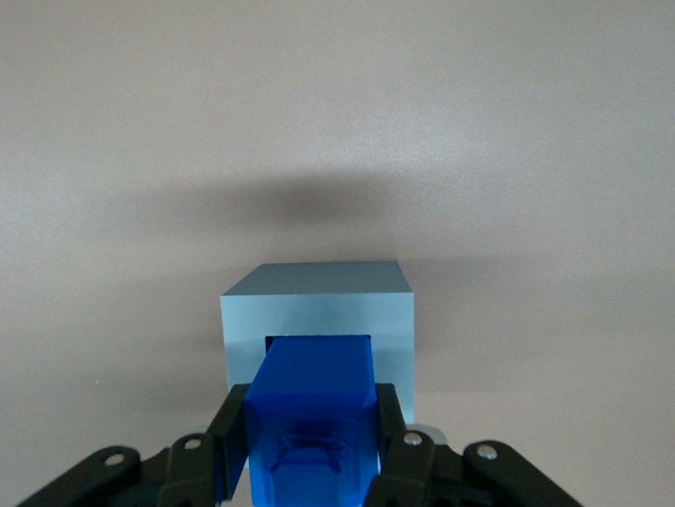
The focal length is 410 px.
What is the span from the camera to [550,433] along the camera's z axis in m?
0.278

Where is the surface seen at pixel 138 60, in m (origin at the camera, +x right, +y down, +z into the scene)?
(-0.128, -0.121, 0.253)

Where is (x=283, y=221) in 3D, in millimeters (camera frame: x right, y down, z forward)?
(-38, -21, 264)

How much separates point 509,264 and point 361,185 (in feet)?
0.357

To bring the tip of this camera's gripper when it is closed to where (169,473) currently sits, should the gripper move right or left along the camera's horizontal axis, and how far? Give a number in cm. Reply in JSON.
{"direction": "left", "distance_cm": 3.0}

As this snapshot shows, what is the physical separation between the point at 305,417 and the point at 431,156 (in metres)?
0.181

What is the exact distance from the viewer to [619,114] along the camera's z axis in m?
0.247

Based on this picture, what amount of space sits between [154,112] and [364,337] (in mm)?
196

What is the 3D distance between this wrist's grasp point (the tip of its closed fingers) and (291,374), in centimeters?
1.3

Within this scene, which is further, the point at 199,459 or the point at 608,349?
the point at 608,349

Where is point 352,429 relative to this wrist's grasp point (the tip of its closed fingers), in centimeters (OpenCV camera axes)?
(1.3, 0.4, -2.3)

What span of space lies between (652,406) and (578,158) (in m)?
0.175

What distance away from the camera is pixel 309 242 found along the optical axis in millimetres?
265

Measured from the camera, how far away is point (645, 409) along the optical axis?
10.75 inches

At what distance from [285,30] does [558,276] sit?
232mm

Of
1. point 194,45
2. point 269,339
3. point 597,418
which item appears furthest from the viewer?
point 597,418

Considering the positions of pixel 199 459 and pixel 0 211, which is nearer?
pixel 199 459

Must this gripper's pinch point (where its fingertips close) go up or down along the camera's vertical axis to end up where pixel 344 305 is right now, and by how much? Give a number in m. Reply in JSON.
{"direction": "up", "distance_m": 0.029}

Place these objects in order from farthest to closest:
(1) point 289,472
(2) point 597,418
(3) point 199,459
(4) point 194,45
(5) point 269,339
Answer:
(2) point 597,418 → (4) point 194,45 → (5) point 269,339 → (1) point 289,472 → (3) point 199,459

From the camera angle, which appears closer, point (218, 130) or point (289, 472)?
point (289, 472)

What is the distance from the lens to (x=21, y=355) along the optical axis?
284 millimetres

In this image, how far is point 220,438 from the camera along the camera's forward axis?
11.3 cm

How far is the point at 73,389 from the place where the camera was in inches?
11.28

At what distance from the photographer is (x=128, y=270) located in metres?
0.273

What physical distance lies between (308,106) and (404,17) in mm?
78

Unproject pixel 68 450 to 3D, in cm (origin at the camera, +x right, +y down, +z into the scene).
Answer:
(-20.0, 14.3, 29.4)

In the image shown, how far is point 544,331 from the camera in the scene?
0.879 ft
